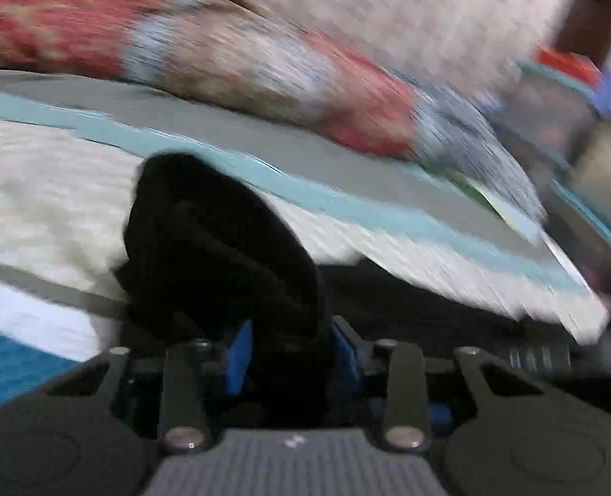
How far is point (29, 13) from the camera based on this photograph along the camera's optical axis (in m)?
0.47

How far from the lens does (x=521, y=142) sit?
1217 mm

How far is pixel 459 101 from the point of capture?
39.96 inches

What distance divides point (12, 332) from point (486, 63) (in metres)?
1.81

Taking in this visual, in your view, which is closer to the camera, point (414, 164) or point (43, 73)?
point (43, 73)

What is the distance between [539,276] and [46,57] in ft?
3.49

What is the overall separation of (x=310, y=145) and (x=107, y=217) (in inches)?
18.75

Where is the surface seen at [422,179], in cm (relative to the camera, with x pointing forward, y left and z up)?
(83.5, -27.5, 15.8)

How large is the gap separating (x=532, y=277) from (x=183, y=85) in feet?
2.56

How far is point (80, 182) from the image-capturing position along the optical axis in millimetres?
342

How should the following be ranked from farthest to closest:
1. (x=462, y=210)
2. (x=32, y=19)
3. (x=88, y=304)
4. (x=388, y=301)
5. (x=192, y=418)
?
(x=462, y=210) > (x=32, y=19) > (x=388, y=301) > (x=88, y=304) > (x=192, y=418)

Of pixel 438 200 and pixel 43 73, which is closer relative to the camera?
pixel 43 73

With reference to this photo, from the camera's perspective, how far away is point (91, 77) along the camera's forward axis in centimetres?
55.4

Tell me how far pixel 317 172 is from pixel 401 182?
0.22 metres

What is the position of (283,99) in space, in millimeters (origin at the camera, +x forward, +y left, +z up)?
(698, 43, 294)

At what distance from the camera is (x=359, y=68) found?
0.79 metres

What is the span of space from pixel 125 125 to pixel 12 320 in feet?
1.28

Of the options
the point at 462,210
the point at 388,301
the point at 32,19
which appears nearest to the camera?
the point at 388,301

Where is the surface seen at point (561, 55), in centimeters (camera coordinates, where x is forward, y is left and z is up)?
(110.4, -105.6, 77.2)

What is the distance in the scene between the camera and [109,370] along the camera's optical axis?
0.08 metres

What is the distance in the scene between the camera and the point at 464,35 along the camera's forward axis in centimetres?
130.3

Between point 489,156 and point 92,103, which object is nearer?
point 92,103

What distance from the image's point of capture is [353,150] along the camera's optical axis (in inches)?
31.61
